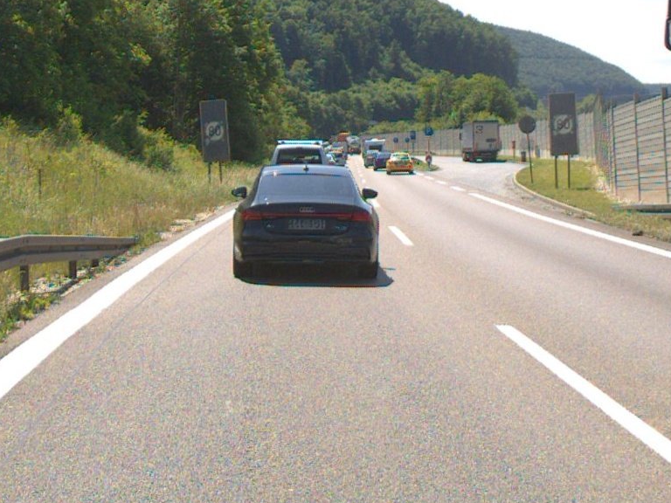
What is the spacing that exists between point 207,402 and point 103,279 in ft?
28.8

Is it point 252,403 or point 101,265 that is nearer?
point 252,403

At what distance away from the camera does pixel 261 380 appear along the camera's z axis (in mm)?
9855

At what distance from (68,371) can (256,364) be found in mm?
1381

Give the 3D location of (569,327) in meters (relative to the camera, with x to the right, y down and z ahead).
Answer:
(2.16, 0.67, 13.26)

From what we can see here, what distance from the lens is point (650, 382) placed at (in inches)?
397

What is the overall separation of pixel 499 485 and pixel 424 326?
6.45m

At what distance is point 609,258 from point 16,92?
33.0 metres

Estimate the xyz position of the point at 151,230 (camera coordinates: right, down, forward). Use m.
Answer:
(-3.46, -0.39, 26.41)

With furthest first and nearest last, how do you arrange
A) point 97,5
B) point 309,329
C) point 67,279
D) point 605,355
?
point 97,5 > point 67,279 > point 309,329 > point 605,355

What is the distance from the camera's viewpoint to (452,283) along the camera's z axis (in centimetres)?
1764

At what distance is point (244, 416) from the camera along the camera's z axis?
27.6ft

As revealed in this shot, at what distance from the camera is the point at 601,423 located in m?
8.56

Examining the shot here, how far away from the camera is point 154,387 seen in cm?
942

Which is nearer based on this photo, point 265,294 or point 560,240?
point 265,294

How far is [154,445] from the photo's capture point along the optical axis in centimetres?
766

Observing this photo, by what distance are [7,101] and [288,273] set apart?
35936mm

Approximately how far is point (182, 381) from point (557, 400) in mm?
2523

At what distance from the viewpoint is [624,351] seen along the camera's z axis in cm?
1180

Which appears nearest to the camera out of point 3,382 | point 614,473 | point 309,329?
point 614,473

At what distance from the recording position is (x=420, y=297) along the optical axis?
15804 millimetres

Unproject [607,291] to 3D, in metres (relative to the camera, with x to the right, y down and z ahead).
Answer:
(3.21, 0.44, 16.87)

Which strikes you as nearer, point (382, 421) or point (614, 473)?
point (614, 473)
